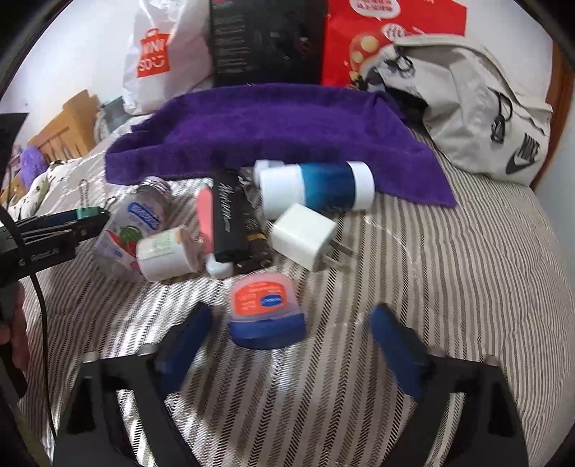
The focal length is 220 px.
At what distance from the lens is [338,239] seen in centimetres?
14.5

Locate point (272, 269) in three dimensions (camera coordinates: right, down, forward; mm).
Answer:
(-12, 15, 131)

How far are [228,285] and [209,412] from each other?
2.91 inches

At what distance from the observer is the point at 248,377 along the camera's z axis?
9.3cm

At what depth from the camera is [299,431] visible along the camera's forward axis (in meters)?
0.076

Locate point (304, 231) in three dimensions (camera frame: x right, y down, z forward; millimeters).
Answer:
(7, -7, 118)

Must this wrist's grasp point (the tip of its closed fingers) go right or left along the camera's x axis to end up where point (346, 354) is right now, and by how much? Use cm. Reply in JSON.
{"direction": "right", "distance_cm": 2.7}

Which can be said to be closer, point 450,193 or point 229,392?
point 229,392

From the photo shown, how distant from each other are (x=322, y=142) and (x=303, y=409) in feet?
0.562

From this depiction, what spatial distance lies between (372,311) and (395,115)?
0.230 meters

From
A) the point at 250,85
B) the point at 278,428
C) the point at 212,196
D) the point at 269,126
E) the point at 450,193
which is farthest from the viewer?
the point at 250,85

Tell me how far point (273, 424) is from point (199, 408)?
0.122ft

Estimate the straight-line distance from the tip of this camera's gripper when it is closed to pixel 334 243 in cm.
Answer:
4.8

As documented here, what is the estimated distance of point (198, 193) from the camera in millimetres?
158

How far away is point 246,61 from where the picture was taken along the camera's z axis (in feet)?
0.957

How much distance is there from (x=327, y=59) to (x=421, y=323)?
1.259 feet

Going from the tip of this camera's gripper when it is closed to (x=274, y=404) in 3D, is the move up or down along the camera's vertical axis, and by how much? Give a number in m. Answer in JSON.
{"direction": "down", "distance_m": 0.039}

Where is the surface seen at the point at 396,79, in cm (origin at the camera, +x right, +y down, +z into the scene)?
(13.6, -21.5, 20.4)

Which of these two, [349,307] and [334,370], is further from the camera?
[349,307]

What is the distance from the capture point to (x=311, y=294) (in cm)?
12.1

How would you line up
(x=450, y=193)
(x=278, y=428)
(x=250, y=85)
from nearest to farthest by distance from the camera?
1. (x=278, y=428)
2. (x=450, y=193)
3. (x=250, y=85)

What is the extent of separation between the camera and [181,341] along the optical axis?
0.245ft

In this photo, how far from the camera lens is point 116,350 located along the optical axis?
0.092 m

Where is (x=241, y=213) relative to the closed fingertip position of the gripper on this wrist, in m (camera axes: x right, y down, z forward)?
(-0.032, -0.055, 0.003)

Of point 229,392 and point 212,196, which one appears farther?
point 212,196

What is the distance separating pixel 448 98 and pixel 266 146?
0.237 m

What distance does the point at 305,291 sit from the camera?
0.122m
